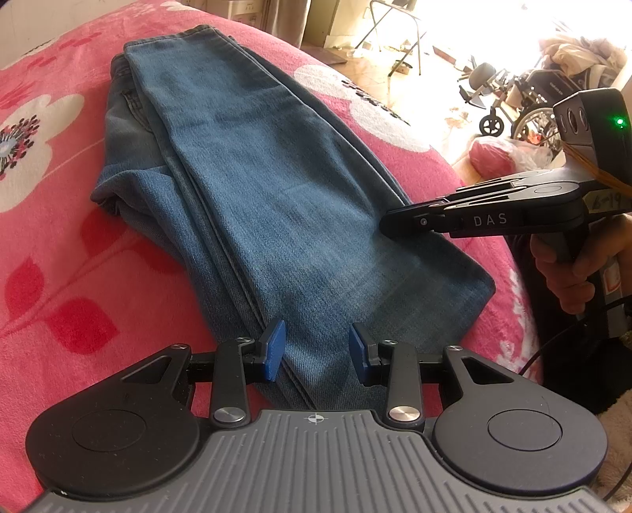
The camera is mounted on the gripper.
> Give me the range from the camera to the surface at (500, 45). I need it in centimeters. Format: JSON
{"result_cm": 155.2}
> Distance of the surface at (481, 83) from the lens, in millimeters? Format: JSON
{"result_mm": 1291}
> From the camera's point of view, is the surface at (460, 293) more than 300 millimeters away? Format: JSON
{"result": false}
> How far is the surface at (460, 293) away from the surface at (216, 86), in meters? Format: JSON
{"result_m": 0.273}
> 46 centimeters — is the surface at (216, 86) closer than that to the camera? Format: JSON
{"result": true}
